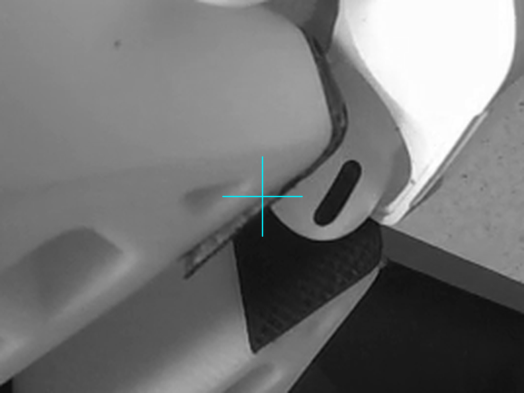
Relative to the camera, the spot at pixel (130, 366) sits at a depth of 10.2 cm.
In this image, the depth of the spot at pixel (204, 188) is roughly 6.7 cm.
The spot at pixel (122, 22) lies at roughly 6.3 cm from the camera.
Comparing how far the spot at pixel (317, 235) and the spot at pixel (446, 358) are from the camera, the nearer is the spot at pixel (317, 235).
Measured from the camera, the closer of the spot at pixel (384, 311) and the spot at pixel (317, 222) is the spot at pixel (317, 222).
